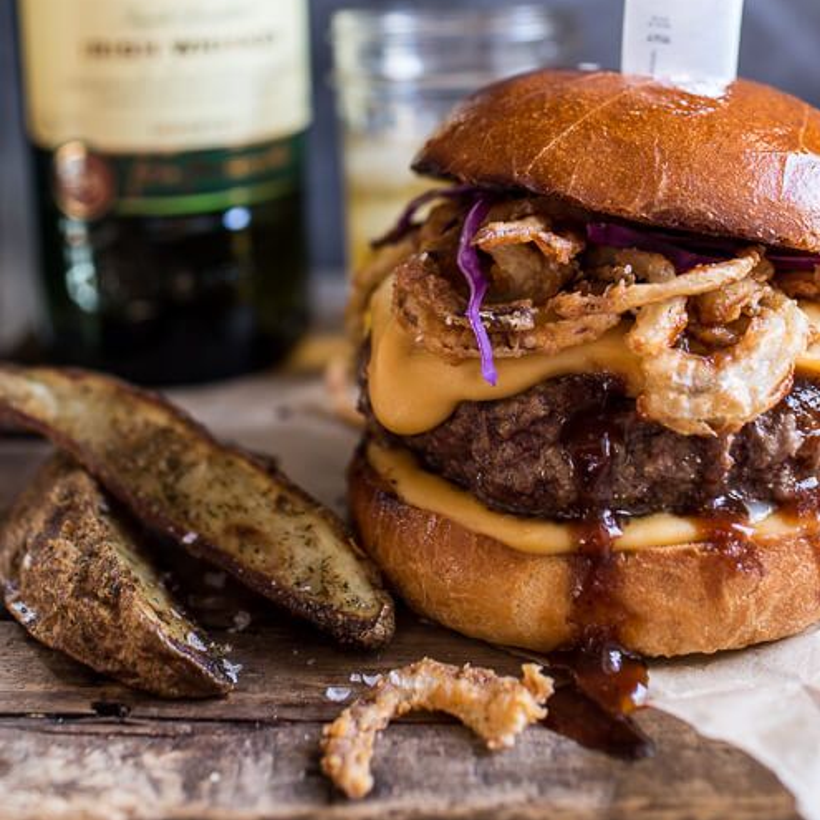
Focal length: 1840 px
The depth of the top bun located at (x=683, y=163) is 14 inches.
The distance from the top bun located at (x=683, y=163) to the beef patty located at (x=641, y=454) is 2 inches.
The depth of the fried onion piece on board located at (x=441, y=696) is 14 inches.
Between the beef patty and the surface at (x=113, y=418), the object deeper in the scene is the surface at (x=113, y=418).
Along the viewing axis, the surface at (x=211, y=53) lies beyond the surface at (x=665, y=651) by 6 inches.
